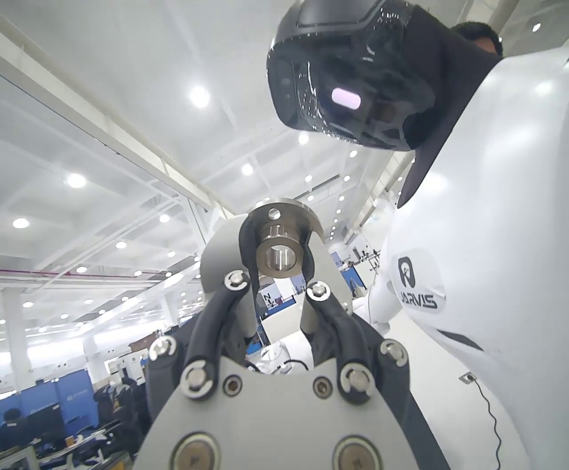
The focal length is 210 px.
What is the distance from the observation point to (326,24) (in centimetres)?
21.2

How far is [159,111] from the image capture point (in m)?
4.526

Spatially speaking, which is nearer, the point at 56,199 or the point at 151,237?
the point at 56,199

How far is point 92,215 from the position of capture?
18.908 ft

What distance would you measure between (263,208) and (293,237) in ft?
0.081

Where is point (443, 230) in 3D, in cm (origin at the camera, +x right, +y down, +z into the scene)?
(13.7, -0.6, 17.0)

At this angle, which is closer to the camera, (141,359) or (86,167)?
(141,359)

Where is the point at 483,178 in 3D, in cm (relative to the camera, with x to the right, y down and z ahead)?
(14.8, -4.2, 14.3)

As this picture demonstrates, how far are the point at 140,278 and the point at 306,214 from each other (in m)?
9.619

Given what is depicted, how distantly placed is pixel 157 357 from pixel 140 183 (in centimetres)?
675.1

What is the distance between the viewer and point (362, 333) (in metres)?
0.073

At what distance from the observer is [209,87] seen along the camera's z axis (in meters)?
4.500

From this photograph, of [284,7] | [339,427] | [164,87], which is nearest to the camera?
[339,427]

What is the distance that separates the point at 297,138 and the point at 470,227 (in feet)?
22.592

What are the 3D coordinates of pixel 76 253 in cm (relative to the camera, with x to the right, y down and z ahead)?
(-609.1, 47.2, 614.0)

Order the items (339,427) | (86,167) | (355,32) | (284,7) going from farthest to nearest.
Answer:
(86,167) → (284,7) → (355,32) → (339,427)

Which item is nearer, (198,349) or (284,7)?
(198,349)

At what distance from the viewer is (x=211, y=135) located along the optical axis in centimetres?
548.9

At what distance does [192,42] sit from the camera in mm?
3699

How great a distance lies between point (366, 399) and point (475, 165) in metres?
0.188

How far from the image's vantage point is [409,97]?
0.732 feet

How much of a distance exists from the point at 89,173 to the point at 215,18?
14.243ft

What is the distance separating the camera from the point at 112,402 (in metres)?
3.173
